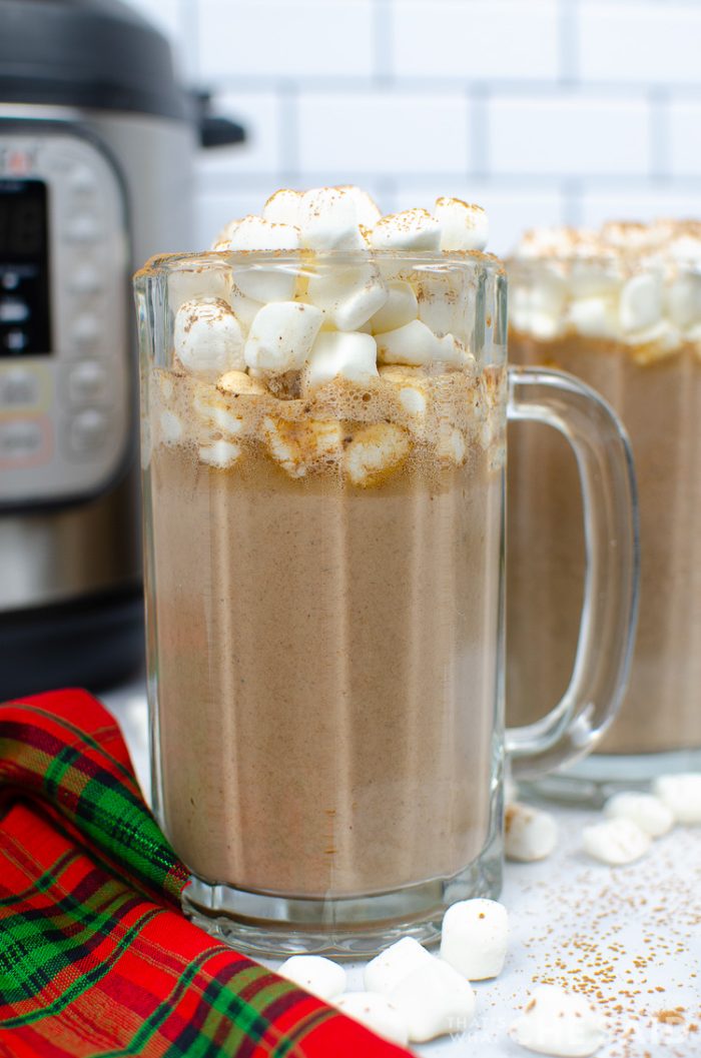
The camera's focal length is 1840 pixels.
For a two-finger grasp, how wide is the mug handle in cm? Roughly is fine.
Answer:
3 cm, roughly.
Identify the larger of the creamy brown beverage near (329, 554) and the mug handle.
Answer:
The creamy brown beverage.
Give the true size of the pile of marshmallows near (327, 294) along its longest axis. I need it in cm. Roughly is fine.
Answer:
Probably 6 cm.
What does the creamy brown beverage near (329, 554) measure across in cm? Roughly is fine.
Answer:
I'd say 7 cm.
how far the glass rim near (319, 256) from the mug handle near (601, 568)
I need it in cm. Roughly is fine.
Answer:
The distance is about 11 cm.
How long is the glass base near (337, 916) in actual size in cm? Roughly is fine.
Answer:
Approximately 6 cm.
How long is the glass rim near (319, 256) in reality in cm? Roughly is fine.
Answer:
It's 7 cm long.
